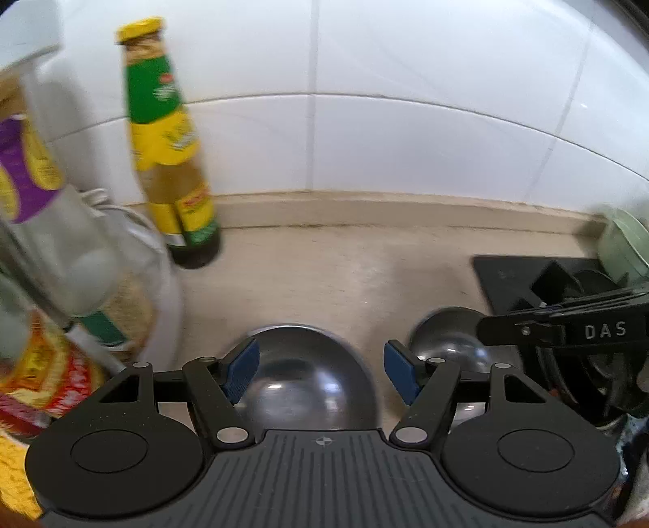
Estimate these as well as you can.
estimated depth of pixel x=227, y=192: 35 centimeters
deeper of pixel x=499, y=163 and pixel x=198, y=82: pixel x=499, y=163
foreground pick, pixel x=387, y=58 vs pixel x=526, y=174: pixel x=387, y=58
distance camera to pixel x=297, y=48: 23 centimeters
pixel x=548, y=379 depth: 24 centimeters
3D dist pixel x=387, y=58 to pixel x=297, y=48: 9 centimeters
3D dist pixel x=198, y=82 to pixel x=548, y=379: 47 centimeters
